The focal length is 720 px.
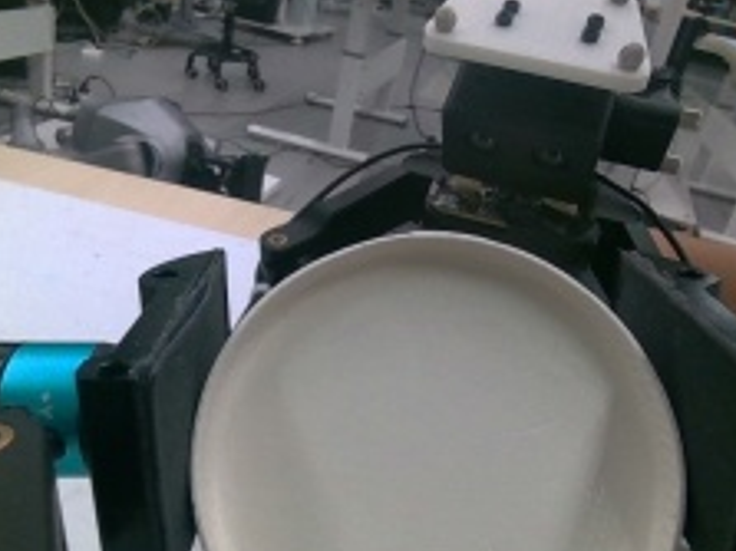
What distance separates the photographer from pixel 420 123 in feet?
11.262

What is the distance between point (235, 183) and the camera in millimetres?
1946

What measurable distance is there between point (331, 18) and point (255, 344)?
5.432 meters

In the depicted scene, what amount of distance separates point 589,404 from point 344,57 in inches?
105.46

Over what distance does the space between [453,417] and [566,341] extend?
0.017 meters

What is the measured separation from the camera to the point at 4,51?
2.302 metres

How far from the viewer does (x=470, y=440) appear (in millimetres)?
87

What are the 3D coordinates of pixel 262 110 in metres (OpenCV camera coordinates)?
(-0.460, -0.715, 3.128)

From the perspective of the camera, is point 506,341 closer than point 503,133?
Yes

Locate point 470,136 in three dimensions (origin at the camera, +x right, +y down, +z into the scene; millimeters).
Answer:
(31, -42, 219)

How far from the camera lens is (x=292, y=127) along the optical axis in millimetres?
3013

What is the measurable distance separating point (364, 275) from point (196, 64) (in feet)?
12.633

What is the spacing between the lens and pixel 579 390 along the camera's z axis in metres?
0.088

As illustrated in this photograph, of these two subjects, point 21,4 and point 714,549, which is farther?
point 21,4

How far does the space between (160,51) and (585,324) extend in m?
4.024

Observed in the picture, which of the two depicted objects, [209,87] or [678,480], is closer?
[678,480]

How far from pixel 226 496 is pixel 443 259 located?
0.129ft

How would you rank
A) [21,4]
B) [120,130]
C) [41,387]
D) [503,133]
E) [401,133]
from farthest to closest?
[401,133]
[21,4]
[120,130]
[503,133]
[41,387]

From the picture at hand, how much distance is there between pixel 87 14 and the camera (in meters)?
3.750

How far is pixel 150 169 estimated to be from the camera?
189.7 centimetres

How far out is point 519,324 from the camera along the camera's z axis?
9.1 cm

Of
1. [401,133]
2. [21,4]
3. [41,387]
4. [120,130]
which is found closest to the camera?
[41,387]

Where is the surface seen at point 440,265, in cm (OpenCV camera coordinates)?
(0.9, -0.1, 9.2)
